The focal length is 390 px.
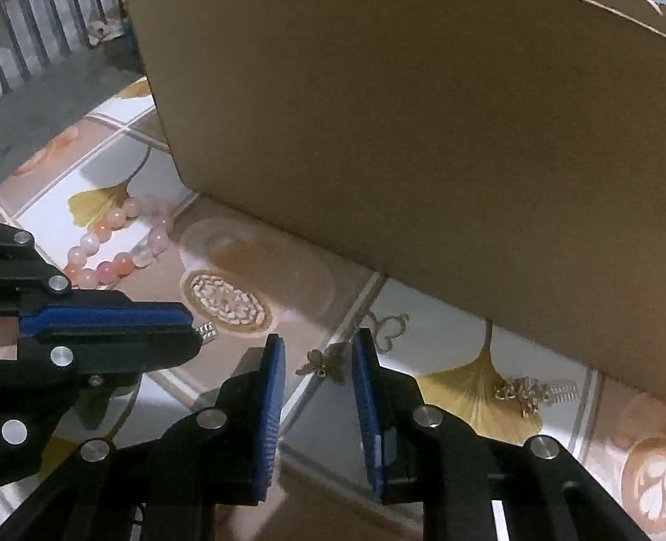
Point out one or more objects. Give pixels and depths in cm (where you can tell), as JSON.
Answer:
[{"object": "thin butterfly-outline wire charm", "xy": [386, 330]}, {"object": "silver bar", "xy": [531, 393], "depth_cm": 12.0}, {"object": "desk", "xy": [540, 471], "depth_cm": 6.2}, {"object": "small gold dragonfly-shaped charm", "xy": [327, 363], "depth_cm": 13.1}]

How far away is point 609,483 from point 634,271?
0.254 feet

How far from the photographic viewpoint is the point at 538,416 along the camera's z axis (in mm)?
115

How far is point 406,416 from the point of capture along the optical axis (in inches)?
3.24

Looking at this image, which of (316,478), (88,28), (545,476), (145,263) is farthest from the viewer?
(88,28)

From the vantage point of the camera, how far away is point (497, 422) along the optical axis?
11.5 cm

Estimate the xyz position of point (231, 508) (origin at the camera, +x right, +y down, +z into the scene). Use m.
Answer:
(-0.030, 0.074, 0.101)

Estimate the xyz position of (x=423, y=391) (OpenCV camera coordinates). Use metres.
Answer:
(0.030, 0.041, 0.124)

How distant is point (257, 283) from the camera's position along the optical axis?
0.15 metres

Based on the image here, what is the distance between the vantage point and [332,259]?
0.516 feet

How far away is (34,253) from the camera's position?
111mm

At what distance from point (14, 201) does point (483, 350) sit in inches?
10.68

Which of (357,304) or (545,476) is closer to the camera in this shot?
(545,476)

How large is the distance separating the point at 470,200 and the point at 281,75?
0.208ft

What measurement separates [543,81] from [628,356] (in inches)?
4.02

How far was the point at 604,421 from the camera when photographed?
4.34 inches

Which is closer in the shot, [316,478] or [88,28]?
[316,478]

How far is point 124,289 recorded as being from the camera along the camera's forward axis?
15.0 centimetres
